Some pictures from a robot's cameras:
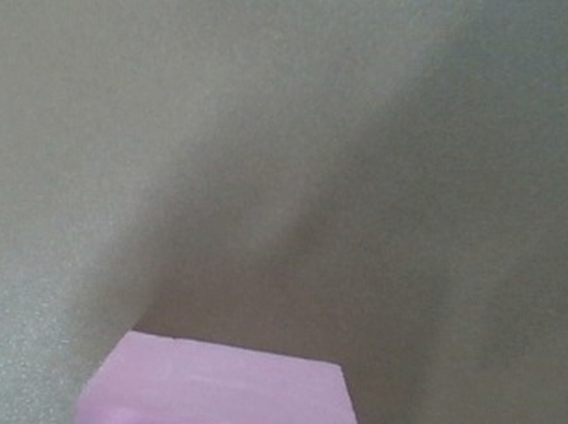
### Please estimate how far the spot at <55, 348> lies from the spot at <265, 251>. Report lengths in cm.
6.8

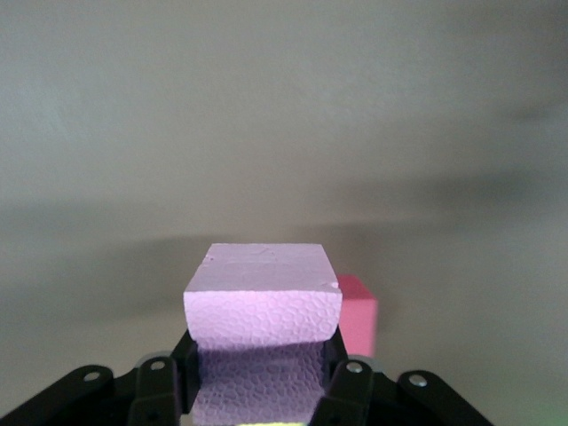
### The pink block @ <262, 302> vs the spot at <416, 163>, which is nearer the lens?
pink block @ <262, 302>

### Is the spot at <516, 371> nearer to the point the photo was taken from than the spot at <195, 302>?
No.

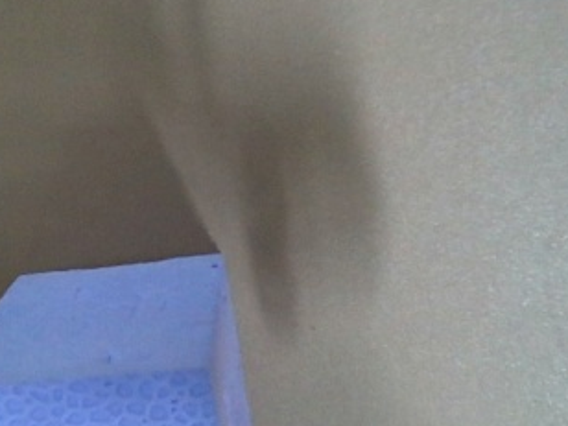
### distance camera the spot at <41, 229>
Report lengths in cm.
19.0

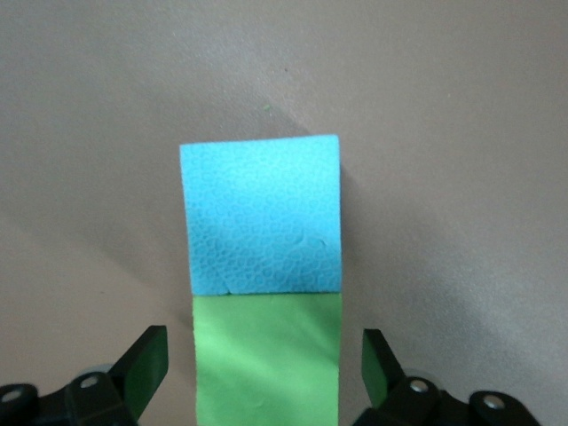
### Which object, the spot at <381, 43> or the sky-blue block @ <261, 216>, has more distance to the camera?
spot at <381, 43>

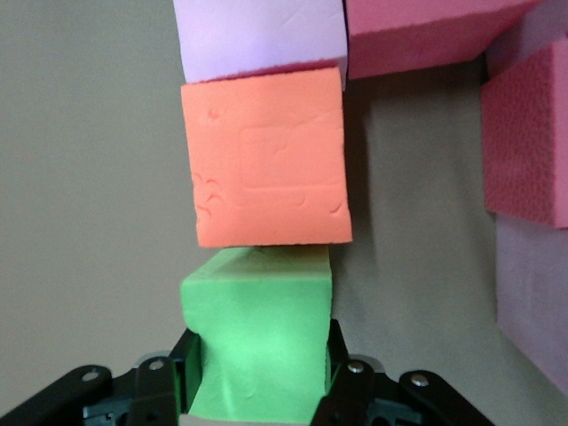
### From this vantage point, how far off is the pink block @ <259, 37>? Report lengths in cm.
11.8

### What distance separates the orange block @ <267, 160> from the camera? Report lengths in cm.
12.5

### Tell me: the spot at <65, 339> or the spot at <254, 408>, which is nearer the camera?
spot at <254, 408>

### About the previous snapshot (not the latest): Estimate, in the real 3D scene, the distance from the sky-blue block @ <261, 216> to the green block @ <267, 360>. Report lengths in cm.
5.9

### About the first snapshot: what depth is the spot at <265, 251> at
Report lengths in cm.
20.4

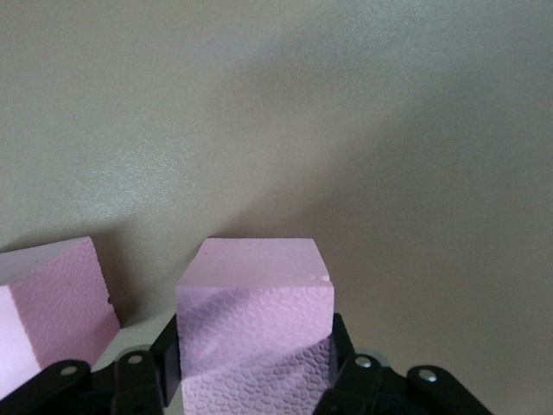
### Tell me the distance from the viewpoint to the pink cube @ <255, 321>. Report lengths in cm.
12.9

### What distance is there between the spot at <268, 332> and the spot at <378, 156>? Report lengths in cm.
10.8

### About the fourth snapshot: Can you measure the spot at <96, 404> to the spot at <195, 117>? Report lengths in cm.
14.2

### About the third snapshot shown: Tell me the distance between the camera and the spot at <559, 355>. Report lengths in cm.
19.2

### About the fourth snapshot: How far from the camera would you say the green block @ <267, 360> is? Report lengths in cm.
13.9

